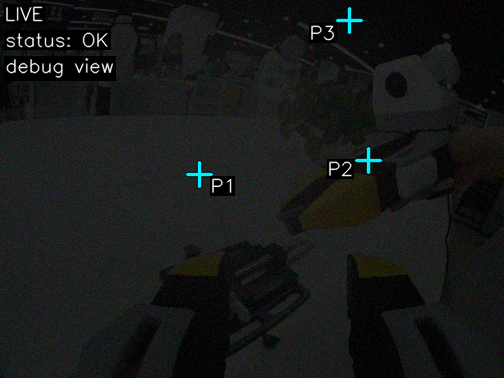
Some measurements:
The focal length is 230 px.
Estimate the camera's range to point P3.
342.2 cm.
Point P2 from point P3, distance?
They're about 497.2 cm apart.
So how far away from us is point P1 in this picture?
Around 57.0 cm.
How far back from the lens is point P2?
Maybe 16.7 cm.
